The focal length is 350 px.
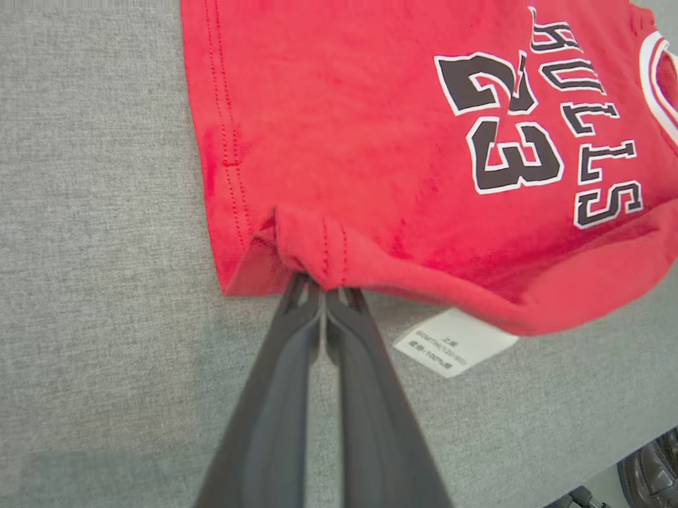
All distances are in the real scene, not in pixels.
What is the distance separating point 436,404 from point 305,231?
0.414 ft

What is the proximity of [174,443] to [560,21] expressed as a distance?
365mm

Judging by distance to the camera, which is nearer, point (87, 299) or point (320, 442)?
point (87, 299)

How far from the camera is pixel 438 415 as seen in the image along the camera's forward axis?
0.176 metres

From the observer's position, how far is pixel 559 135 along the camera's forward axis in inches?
9.07

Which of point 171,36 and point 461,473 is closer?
point 171,36

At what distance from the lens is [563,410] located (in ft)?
0.683

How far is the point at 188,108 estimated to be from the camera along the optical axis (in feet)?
0.495

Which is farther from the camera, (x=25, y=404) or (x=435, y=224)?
(x=435, y=224)

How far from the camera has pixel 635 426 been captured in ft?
0.764

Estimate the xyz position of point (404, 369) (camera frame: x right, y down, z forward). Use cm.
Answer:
(3.1, 5.5, 16.9)

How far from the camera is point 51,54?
0.441ft

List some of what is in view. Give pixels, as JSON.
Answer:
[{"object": "dark shoe", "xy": [666, 466]}]

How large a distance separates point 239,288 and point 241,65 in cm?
11.0

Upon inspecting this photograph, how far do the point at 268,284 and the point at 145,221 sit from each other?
2.26 inches

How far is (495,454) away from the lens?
18.8 cm

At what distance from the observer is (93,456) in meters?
0.122

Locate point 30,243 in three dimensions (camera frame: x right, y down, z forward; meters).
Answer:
(-0.119, -0.004, 0.121)
